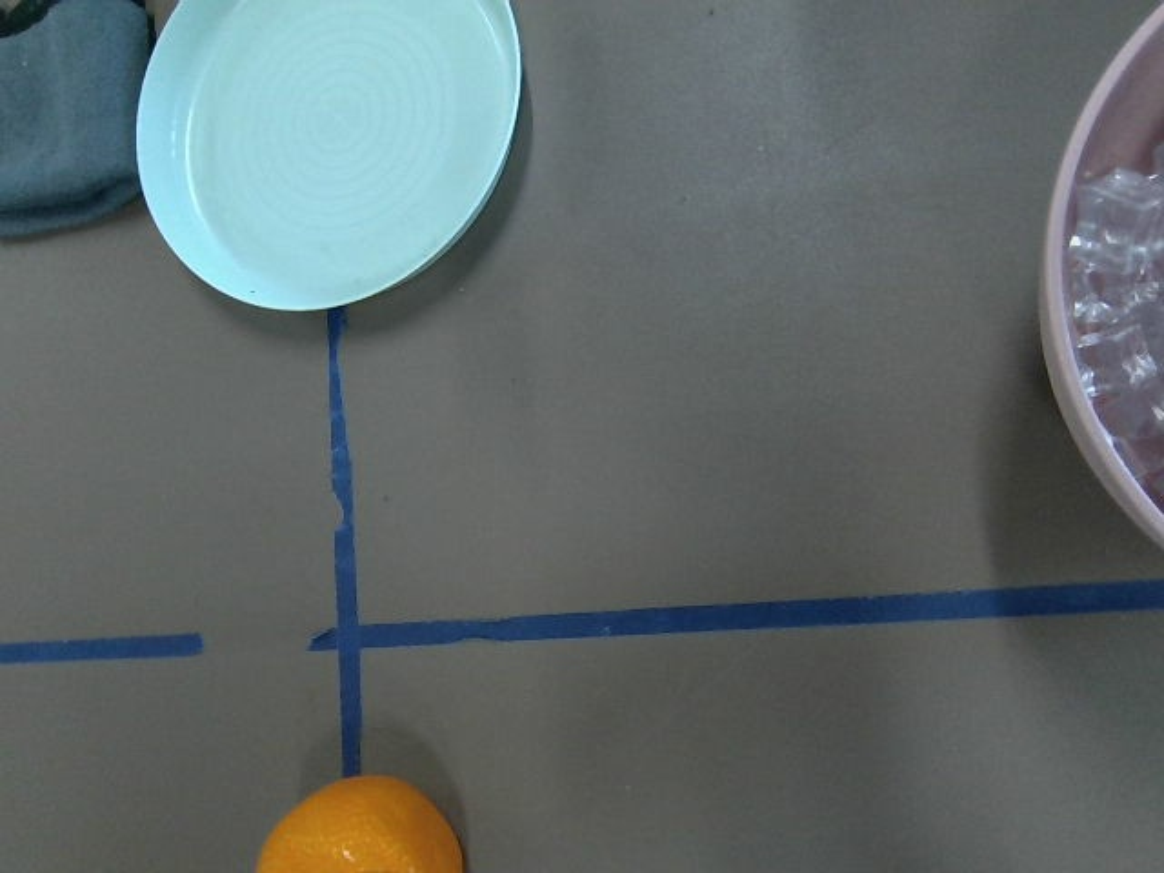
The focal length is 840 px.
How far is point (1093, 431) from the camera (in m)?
0.208
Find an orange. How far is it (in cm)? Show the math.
Location: (366, 822)
Edges: (277, 824), (448, 824)
Span in the image = 448 - 277 = 171 px
Physical span: about 6.3 cm
Distance from the camera = focal length * physical span / span in the image = 840 * 6.3 / 171 = 30.9 cm
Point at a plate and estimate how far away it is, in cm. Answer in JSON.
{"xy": [324, 137], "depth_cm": 38.1}
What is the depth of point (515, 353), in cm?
35.1
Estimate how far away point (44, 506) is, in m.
0.403
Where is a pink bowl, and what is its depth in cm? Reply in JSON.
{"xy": [1117, 131], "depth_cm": 24.8}
